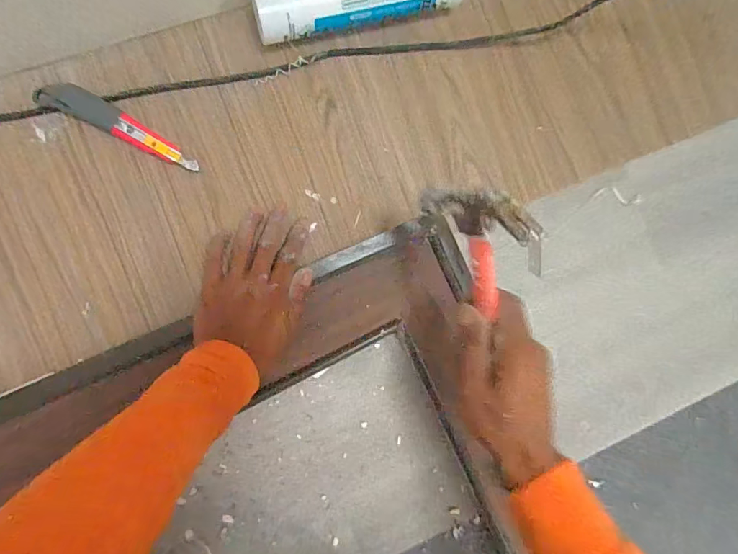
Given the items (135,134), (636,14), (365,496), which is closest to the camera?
(135,134)

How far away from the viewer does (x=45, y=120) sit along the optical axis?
0.399 m

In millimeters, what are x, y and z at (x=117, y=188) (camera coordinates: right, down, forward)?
(-252, -89, 421)

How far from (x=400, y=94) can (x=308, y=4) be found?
13.2 cm

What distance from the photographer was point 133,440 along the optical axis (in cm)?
29.3

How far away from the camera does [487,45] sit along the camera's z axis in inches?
19.31

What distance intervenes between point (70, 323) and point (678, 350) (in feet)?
2.271

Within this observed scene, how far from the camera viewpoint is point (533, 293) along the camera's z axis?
0.524m

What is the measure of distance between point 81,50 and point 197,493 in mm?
462

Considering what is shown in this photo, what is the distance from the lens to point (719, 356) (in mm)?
576

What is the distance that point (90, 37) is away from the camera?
1.329 feet

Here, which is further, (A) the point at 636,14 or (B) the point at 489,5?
(A) the point at 636,14

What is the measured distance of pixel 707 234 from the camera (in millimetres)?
553

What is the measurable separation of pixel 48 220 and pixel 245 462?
314mm

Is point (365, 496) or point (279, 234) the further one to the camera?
point (365, 496)

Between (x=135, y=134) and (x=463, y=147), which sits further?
(x=463, y=147)

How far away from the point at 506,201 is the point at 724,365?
46.8 cm

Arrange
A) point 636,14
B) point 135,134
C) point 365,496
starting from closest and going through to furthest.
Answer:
1. point 135,134
2. point 365,496
3. point 636,14

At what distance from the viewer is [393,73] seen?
0.475m

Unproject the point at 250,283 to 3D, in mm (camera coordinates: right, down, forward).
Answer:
(-114, 6, 413)

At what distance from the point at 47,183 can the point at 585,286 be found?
1.958 feet

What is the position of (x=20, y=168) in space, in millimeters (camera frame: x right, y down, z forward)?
(-336, -104, 399)

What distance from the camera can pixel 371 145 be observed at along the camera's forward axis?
475mm
